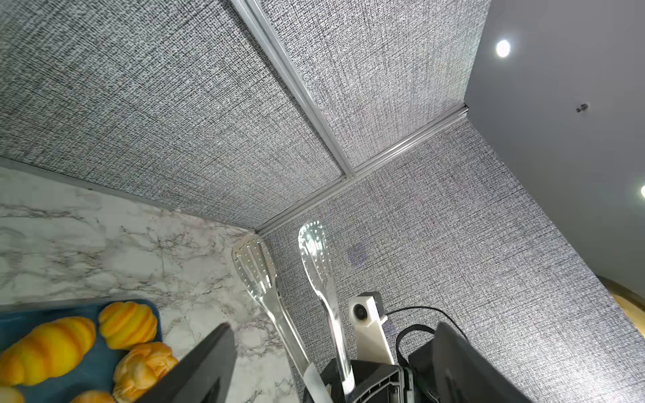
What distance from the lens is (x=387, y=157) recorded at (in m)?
0.861

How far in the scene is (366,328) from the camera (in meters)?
0.287

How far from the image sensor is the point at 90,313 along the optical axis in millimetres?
366

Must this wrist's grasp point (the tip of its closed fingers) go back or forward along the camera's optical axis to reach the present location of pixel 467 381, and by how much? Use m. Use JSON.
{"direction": "back", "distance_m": 0.025}

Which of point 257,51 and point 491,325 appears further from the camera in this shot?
point 491,325

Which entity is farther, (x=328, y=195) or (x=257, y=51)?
(x=328, y=195)

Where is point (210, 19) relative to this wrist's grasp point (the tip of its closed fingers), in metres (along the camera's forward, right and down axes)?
(0.268, -0.193, -0.333)

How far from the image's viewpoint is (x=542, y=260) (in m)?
0.660

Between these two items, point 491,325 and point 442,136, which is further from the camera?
point 442,136

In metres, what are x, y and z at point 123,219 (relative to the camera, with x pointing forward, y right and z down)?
(0.489, -0.448, 0.027)

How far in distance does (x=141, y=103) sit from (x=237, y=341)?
573mm

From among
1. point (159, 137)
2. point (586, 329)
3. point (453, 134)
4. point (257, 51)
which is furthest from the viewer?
point (453, 134)

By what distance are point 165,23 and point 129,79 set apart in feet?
0.383

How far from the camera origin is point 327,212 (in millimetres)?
900

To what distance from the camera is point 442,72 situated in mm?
659

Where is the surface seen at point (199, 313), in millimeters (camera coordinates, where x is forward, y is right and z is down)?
(551, -318, 247)

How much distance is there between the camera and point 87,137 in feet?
1.394

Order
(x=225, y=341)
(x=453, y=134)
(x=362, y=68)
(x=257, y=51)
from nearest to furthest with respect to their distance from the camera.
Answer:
(x=225, y=341), (x=257, y=51), (x=362, y=68), (x=453, y=134)

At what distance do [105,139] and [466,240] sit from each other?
95.8 centimetres

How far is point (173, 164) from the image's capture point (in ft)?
1.778

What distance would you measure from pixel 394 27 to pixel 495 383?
0.600 metres

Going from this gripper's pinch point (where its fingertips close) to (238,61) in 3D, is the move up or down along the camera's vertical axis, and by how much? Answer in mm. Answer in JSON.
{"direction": "up", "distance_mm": 307}

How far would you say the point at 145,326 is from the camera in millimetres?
390

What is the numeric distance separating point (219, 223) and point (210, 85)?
17.69 inches

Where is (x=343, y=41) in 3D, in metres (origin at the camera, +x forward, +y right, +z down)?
(0.470, 0.031, -0.322)

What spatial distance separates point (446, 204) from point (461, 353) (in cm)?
78.8

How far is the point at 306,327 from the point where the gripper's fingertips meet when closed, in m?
0.824
